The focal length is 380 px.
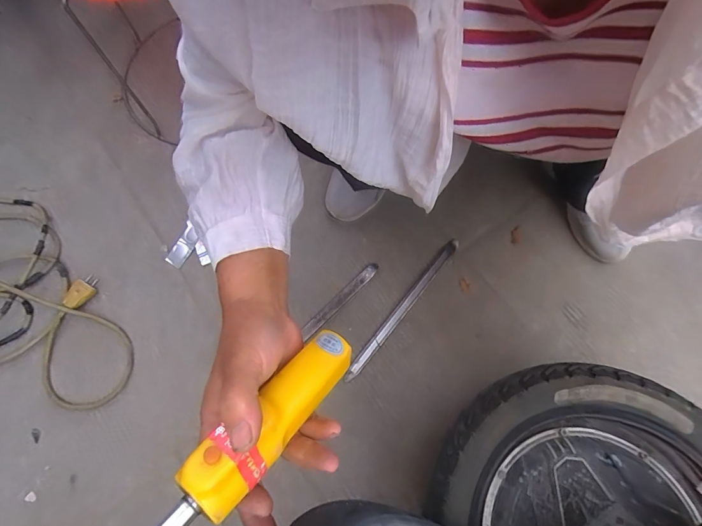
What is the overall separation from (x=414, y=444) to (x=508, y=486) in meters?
0.18

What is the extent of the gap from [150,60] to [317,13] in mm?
812

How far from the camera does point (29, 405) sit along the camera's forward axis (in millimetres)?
595

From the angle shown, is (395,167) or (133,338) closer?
(395,167)

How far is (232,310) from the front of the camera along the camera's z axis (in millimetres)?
291

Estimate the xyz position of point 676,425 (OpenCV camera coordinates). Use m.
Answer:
(0.340, 0.169, 0.399)

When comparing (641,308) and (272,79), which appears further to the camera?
(641,308)

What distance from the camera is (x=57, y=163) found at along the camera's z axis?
742 millimetres

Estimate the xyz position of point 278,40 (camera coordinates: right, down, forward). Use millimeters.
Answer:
(-40, -123, 211)

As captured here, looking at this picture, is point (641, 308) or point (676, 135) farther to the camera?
point (641, 308)

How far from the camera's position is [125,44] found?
77.4cm

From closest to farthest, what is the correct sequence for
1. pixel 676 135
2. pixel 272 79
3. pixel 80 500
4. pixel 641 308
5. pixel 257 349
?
pixel 676 135
pixel 272 79
pixel 257 349
pixel 80 500
pixel 641 308

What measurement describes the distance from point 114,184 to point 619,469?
2.888 ft

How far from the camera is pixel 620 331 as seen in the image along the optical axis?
610 millimetres

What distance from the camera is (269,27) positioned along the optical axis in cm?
20.7

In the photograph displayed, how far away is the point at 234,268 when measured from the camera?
0.991 ft

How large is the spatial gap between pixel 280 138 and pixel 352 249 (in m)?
0.35

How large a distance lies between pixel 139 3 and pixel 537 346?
1034 millimetres

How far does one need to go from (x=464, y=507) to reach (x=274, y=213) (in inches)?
13.56

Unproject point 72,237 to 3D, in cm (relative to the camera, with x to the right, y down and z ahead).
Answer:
(-49.2, -4.5, 67.7)

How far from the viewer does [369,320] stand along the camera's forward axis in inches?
24.55

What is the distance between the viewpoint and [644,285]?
635 millimetres

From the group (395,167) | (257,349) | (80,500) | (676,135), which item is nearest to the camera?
(676,135)
